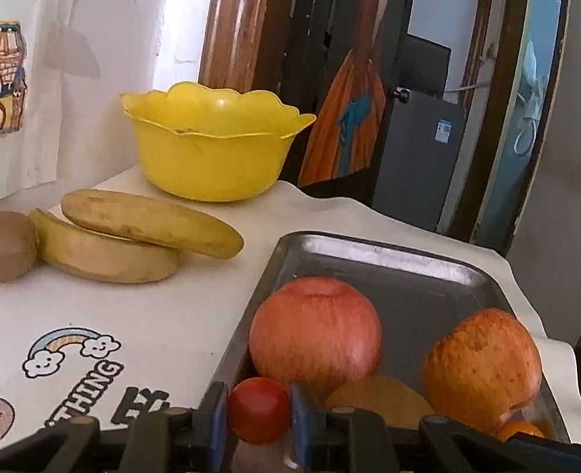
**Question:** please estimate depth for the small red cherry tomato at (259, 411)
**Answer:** 134 millimeters

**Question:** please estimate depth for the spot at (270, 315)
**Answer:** 203 millimeters

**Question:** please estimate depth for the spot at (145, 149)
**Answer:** 428 millimeters

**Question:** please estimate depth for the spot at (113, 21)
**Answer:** 418 millimeters

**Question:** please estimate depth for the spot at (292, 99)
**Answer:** 801 millimeters

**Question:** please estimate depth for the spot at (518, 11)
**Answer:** 1895 millimeters

